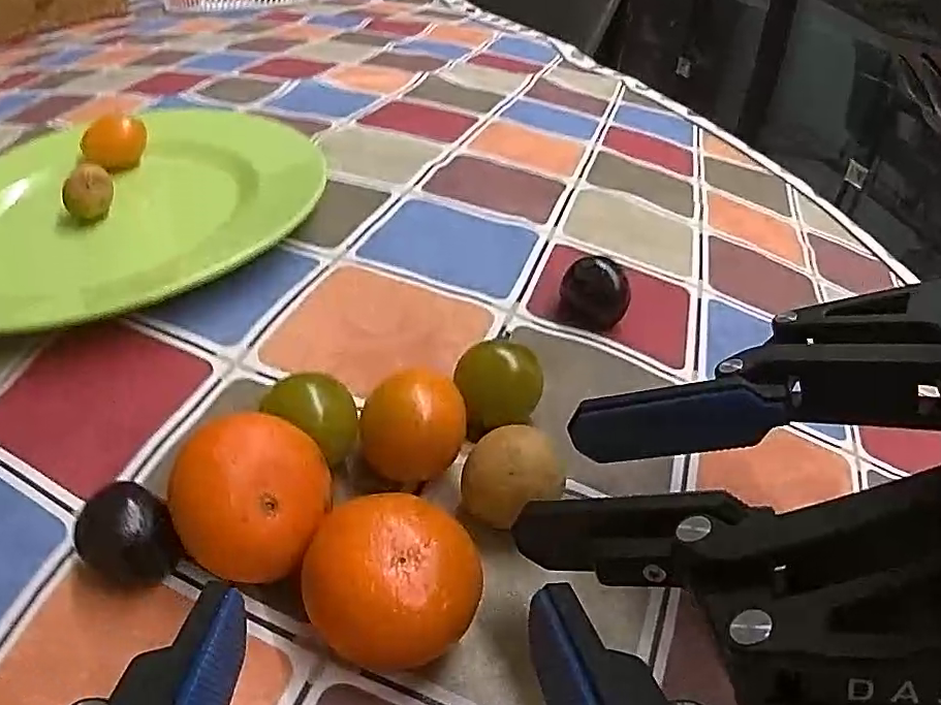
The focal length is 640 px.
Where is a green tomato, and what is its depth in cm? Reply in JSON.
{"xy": [314, 413], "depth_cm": 16.8}
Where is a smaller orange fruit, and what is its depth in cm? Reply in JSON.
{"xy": [411, 424], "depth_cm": 16.7}
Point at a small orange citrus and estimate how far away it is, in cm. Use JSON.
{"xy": [112, 141], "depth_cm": 29.8}
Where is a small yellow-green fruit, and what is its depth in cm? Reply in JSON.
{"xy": [86, 190], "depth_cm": 25.9}
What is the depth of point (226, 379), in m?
0.209
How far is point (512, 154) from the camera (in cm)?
35.8
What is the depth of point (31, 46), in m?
0.633
